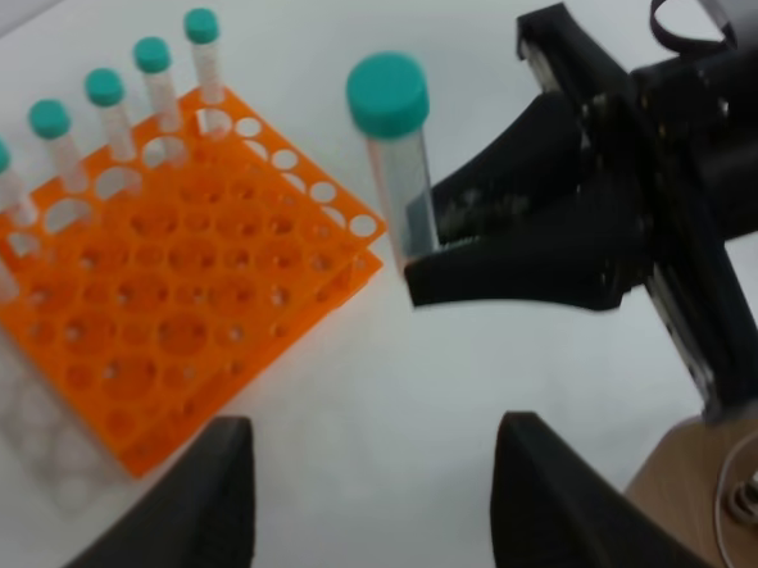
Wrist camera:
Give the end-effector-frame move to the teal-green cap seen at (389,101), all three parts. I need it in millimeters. right by 6 millimeters, then up by 38 millimeters, then forward by 107 millimeters
